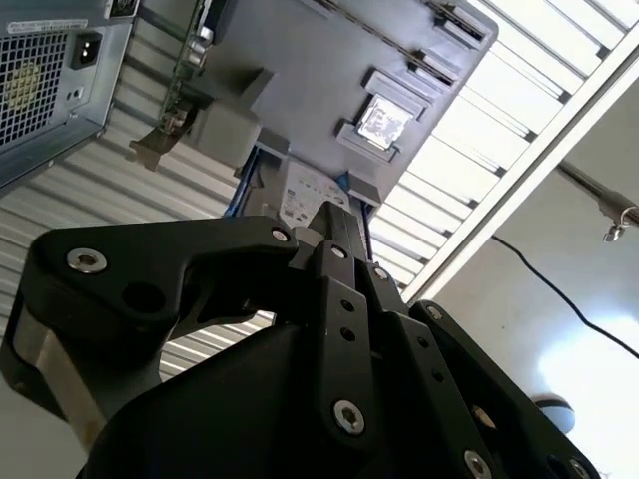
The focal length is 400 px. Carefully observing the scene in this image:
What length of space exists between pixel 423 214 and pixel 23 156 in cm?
33.3

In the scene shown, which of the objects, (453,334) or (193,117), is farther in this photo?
(193,117)

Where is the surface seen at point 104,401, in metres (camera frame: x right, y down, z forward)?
(-0.034, 0.026, 0.061)

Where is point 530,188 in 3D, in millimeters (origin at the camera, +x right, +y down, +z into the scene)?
(205, -49, 379)

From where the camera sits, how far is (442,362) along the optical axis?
8.8 cm

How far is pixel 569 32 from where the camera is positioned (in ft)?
1.018

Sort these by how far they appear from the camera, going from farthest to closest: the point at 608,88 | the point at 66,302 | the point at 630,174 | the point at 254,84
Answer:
the point at 630,174 > the point at 608,88 > the point at 254,84 > the point at 66,302

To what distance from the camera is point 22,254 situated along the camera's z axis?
423mm

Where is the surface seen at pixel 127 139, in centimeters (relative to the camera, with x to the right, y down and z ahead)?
(-17.5, -9.1, 35.9)

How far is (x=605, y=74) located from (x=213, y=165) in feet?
1.144

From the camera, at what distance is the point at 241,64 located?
31.7 centimetres

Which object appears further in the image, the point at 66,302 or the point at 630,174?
the point at 630,174

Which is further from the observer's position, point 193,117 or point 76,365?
point 193,117

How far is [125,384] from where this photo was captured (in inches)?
2.58

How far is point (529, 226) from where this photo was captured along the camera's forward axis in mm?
1345

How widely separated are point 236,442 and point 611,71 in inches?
16.02

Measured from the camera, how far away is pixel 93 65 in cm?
30.1

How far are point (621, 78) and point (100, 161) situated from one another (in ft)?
1.526

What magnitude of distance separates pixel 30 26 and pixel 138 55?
13.7cm

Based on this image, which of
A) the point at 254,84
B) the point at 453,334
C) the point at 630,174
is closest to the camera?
the point at 453,334

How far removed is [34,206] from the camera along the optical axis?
1.290 feet

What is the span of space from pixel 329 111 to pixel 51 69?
201 millimetres

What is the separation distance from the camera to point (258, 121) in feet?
0.694
